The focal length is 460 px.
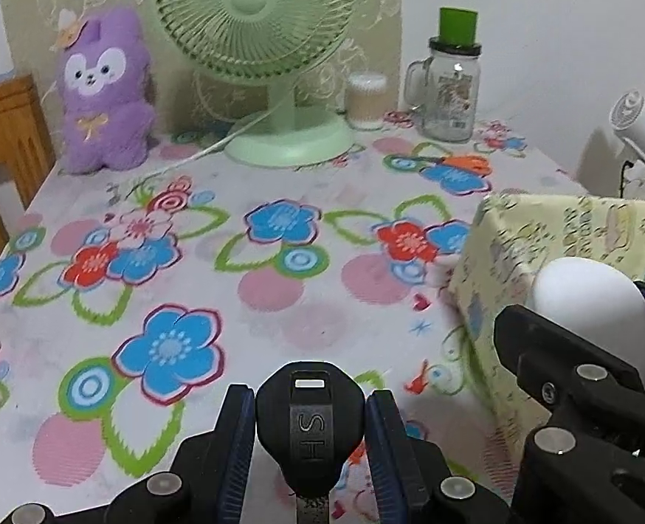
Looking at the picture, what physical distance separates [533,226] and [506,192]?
0.213 m

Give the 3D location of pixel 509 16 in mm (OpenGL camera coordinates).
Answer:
(316, 415, -638)

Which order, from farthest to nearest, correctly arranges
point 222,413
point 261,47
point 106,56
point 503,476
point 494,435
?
point 106,56 > point 261,47 > point 494,435 > point 503,476 > point 222,413

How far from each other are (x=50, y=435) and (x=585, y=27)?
0.968 meters

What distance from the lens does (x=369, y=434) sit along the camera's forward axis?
10.9cm

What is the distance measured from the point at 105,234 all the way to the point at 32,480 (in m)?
0.277

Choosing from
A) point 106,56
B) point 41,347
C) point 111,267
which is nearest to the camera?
point 41,347

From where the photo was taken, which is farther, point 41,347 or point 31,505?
point 41,347

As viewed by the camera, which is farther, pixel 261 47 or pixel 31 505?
pixel 261 47

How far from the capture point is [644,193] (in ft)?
2.309

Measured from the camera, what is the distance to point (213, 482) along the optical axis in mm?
78

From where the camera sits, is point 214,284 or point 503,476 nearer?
point 503,476

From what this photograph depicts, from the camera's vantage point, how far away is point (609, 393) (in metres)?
0.073

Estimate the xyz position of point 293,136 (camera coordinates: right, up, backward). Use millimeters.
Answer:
(-36, 159, -563)

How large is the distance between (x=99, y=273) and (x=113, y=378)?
0.432 ft

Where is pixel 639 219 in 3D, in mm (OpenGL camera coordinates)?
(256, 37, -301)

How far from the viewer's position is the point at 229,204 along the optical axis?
0.474 m

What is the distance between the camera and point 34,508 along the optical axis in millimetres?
62

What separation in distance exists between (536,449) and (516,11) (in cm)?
78.9

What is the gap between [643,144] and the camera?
0.648 m

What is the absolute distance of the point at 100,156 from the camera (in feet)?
1.771

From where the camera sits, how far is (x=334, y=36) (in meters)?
0.434

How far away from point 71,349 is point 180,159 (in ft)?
1.084
